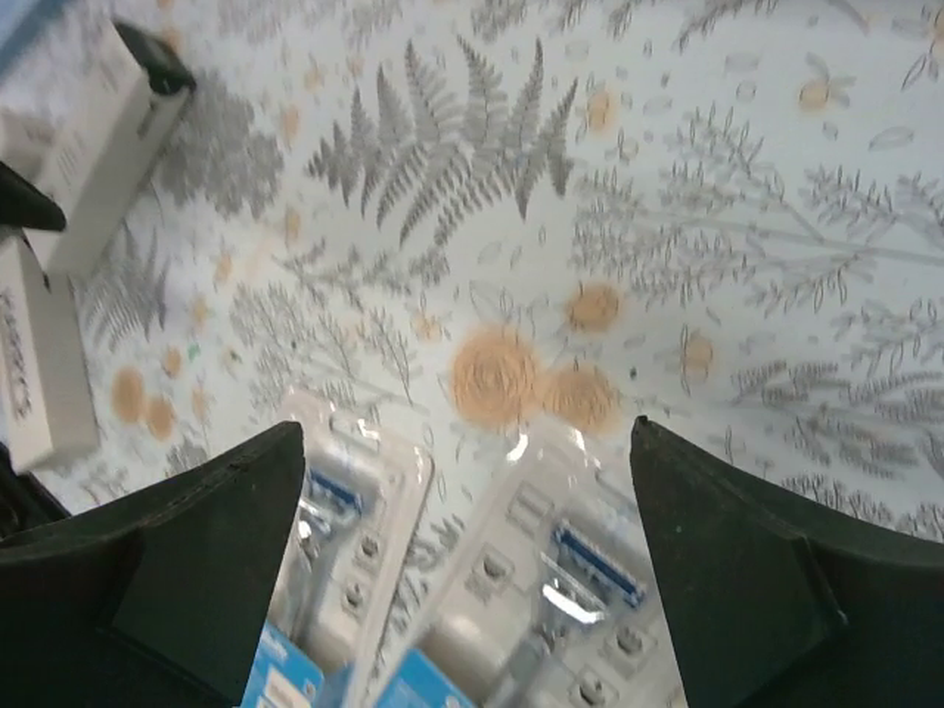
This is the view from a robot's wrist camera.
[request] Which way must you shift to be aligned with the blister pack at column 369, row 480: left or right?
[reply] left
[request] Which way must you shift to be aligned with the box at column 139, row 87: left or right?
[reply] left
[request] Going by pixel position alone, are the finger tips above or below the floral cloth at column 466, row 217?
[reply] below
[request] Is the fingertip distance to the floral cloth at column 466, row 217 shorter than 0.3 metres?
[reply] yes
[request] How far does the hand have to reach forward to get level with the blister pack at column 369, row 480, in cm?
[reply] 6.0 centimetres
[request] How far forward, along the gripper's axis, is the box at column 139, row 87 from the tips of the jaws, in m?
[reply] 0.267 metres
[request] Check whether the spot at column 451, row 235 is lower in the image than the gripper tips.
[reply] no
